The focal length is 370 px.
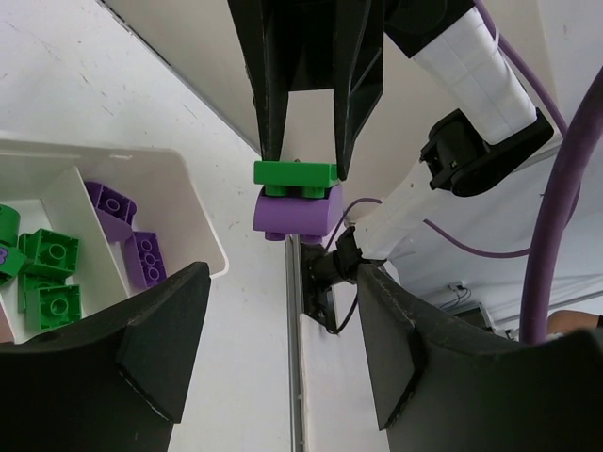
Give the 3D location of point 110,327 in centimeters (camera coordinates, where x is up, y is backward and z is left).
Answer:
(-2.2, -8.2, 4.1)

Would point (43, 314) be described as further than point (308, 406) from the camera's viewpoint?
No

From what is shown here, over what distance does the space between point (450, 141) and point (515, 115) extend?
0.08m

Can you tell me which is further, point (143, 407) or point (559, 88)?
point (559, 88)

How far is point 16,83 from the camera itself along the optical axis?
14.71 inches

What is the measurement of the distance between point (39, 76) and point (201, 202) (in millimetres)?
227

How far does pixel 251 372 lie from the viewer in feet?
1.57

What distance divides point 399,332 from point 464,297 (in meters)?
2.59

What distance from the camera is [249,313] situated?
0.53 m

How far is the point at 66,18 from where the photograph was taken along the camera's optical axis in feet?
1.54

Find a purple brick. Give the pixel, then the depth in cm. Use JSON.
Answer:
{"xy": [296, 212], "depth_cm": 14.9}

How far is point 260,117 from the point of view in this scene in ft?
0.56

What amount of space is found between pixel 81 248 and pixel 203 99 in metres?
0.44

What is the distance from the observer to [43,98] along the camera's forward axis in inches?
15.49

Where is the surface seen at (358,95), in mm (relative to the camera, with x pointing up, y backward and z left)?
(73, -201, -35)

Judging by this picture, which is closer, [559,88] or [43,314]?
[43,314]

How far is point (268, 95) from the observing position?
0.17 meters

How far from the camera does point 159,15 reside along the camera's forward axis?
2.096 ft
